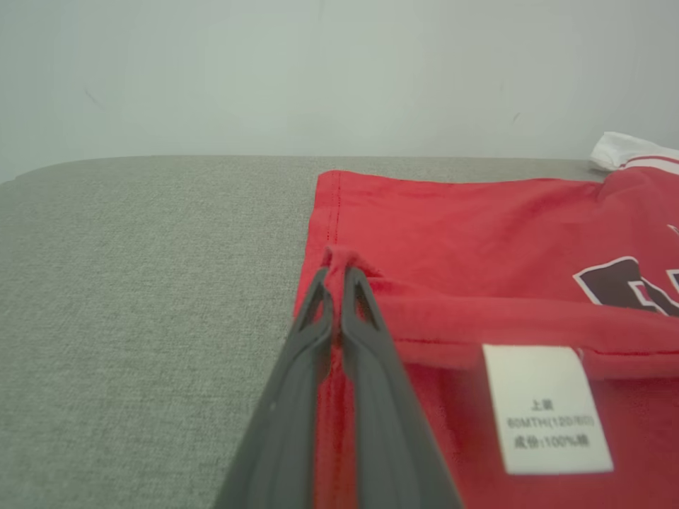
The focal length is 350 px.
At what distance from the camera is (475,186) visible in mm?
277

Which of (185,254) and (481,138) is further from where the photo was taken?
(481,138)

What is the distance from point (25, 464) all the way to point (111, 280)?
97 mm

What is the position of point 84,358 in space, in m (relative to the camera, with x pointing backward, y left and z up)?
(-0.146, 0.115, -0.047)

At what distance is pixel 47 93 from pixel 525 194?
614 millimetres

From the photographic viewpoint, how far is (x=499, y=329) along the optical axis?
10.8cm

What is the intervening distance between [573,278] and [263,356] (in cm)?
17.0

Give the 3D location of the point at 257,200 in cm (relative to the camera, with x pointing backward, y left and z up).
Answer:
(-25.5, 6.1, 4.0)

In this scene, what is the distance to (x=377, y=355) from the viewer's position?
7.3 cm

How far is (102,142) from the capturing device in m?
0.499

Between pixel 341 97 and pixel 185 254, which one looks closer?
pixel 185 254

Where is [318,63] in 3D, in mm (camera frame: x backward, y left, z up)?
(-449, 27, 248)

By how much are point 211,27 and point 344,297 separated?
18.61 inches

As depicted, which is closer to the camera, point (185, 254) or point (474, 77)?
point (185, 254)

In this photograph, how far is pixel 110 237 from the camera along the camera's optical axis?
8.57 inches

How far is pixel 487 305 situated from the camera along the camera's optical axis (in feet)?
0.368

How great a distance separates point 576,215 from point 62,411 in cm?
31.4

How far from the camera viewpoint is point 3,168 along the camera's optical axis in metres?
0.519

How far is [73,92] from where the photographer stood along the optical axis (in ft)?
1.509

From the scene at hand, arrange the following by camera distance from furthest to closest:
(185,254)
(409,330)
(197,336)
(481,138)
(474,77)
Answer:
(481,138) > (474,77) > (185,254) > (197,336) > (409,330)

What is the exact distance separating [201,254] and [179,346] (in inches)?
2.62

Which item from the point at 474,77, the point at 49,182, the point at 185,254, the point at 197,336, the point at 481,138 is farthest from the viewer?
the point at 481,138

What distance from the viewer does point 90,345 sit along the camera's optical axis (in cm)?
15.2
